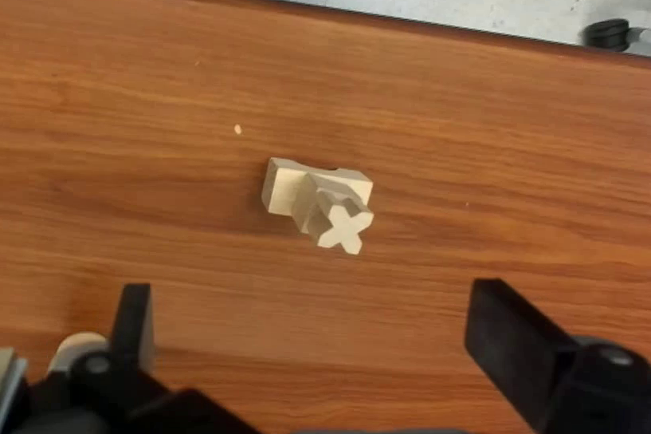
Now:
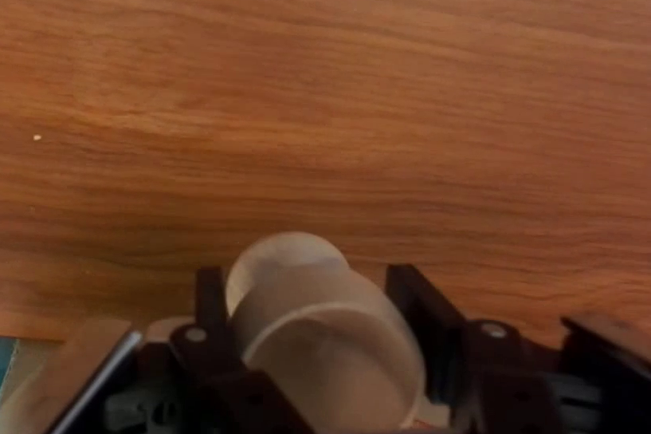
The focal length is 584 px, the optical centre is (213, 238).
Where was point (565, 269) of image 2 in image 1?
[308, 401]
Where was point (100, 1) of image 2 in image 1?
[19, 271]
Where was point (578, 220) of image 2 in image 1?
[312, 375]
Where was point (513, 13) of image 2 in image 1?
[253, 272]
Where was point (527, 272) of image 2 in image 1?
[286, 403]
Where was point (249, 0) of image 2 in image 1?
[103, 269]
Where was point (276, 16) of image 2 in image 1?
[118, 276]
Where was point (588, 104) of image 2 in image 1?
[305, 316]
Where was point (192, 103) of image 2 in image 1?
[74, 319]
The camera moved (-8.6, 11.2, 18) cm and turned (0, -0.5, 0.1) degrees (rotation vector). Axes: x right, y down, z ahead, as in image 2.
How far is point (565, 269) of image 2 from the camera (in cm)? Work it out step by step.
Same point in image 1: (308, 401)
Lens distortion: small
With the camera's turn undone = (308, 401) rotated by (0, 0.5, -0.1) degrees = (314, 401)
Shift in x = 314 - 565 = -251 px
Pixels from centre = 314 - 213 = 101 px
Depth = (focal length × move right - pixels from centre × move ahead) / shift = (584 × (-8.6) - 101 × 18) / (-251) = (-5022.4 - 1818) / (-251) = -6840.4 / (-251) = 27.3 cm
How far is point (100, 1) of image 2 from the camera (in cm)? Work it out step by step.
Same point in image 1: (19, 271)
Lens distortion: small
With the camera's turn undone = (19, 271) rotated by (0, 0.5, -0.1) degrees = (25, 271)
Shift in y = 271 - 1 = 270 px
Pixels from centre = 271 - 238 = 33 px
Depth = (focal length × move down - pixels from centre × move ahead) / shift = (584 × 11.2 - 33 × 18) / 270 = (6540.8 - 594) / 270 = 5946.8 / 270 = 22.0 cm
